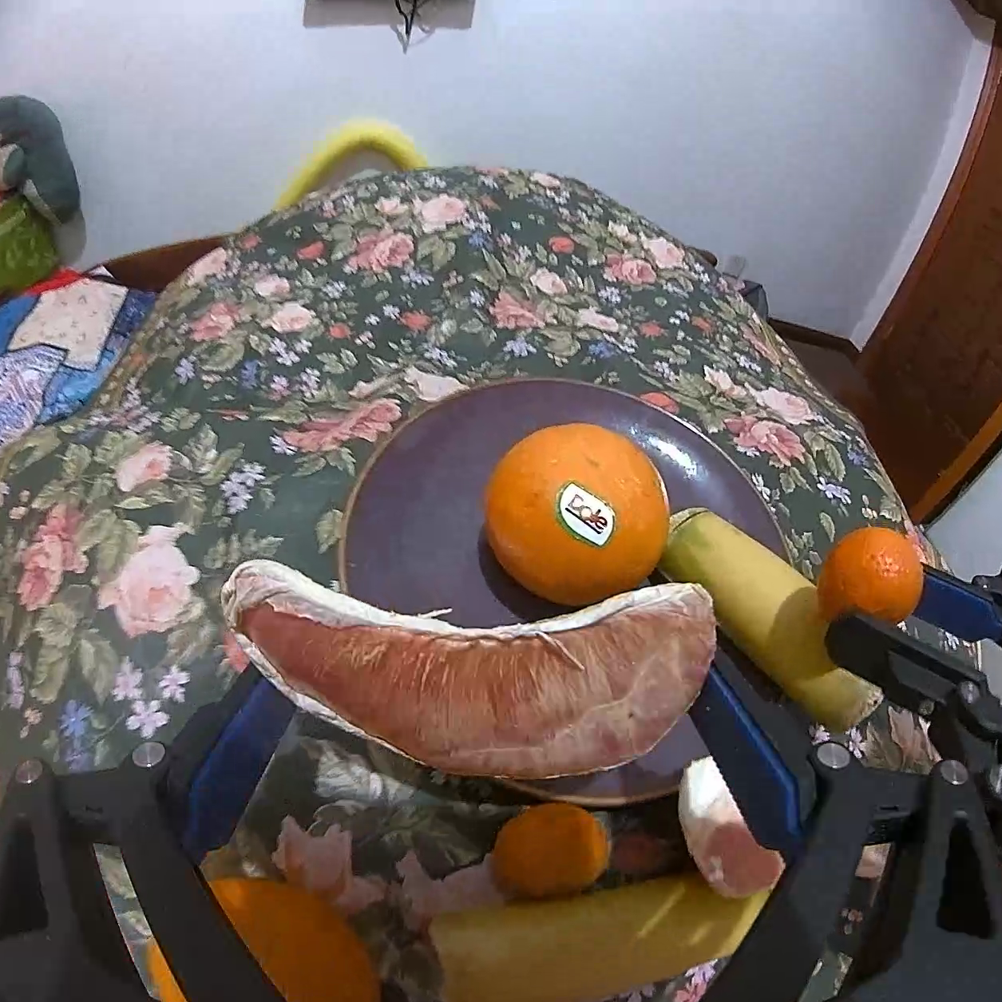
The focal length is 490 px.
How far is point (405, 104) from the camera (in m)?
0.91
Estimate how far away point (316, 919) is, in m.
0.09
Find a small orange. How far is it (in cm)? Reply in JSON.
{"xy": [573, 499], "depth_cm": 15.0}
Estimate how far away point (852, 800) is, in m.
0.05
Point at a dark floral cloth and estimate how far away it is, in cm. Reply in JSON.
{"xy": [529, 268], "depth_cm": 42.1}
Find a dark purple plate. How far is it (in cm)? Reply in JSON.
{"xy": [413, 549], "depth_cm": 18.4}
